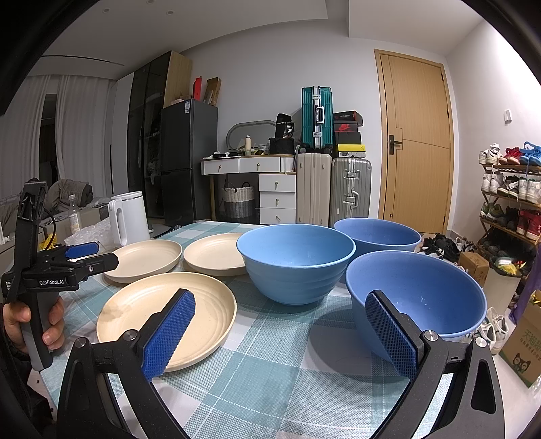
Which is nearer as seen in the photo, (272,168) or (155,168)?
(272,168)

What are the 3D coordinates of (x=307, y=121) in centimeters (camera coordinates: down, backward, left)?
(-112.3, -186.2, -27.2)

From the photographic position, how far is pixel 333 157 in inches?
78.15

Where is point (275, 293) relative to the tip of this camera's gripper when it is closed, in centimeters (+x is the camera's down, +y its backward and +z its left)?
(5.1, -15.8, 0.9)

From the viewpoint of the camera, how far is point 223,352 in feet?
0.740

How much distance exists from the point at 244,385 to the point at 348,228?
395 millimetres

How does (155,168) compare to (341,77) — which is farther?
(155,168)

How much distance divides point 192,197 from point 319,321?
2.376m

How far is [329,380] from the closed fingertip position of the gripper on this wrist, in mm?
151

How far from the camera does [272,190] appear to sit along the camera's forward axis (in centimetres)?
212.9

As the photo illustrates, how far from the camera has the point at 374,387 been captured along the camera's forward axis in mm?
165

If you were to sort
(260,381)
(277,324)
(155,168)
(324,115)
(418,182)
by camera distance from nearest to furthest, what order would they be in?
(260,381) < (277,324) < (324,115) < (418,182) < (155,168)

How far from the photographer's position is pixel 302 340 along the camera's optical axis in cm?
25.0

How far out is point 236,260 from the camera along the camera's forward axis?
1.572ft

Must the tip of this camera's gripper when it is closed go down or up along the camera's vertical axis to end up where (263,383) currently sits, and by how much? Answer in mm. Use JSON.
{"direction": "down", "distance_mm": 130}

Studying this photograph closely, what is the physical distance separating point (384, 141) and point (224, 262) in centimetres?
245.6

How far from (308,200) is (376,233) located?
161.7 cm

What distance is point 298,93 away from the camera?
2.151 metres

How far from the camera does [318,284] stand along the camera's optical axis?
0.890 ft

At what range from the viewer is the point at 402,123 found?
6.459 ft

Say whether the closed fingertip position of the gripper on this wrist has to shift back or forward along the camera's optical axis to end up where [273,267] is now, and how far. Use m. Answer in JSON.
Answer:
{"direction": "forward", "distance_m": 0.124}

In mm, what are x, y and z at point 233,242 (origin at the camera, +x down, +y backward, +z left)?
(27, -574, 132)

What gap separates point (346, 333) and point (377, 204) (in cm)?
247.8

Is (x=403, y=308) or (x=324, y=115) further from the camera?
(x=324, y=115)

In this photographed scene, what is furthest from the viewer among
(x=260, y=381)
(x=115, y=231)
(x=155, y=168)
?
(x=155, y=168)

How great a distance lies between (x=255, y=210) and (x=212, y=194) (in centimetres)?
58.2

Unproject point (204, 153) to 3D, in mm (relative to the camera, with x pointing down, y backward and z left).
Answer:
(-1011, -2365, 967)
